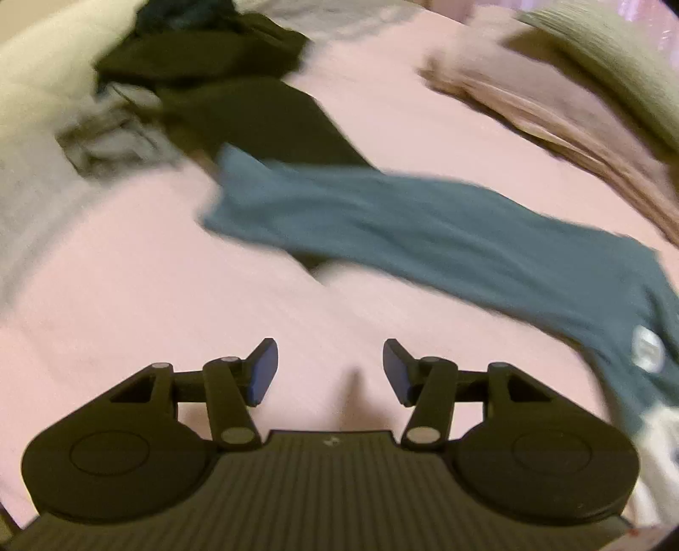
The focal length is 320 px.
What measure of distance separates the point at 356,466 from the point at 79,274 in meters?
0.338

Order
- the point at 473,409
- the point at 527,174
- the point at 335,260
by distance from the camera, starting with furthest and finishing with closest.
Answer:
the point at 527,174
the point at 335,260
the point at 473,409

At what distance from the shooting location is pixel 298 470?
5.3 cm

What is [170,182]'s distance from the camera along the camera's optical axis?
1.042 feet

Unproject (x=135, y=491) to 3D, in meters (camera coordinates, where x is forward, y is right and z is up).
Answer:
(0.040, -0.037, -0.039)

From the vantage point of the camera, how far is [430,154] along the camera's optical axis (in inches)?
14.41

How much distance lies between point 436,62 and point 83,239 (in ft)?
1.971

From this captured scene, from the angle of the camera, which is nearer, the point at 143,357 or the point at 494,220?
the point at 143,357

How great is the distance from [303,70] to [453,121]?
280 mm

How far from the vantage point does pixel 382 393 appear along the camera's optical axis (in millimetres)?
221

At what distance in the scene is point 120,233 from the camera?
11.01 inches

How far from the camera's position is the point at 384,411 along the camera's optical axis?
21.4 centimetres

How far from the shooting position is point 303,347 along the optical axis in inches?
9.24

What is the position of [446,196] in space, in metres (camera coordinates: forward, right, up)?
(0.314, 0.118, 0.090)

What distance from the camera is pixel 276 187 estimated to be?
307mm

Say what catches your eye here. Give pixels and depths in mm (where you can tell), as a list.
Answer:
- green pillow (615, 63)
- grey garment (110, 140): 326 mm
- blue long-sleeved shirt (446, 237): 291 mm
- pink bed sheet (169, 296): 248 mm

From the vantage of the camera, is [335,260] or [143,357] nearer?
[143,357]

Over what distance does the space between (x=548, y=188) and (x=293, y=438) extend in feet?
1.513
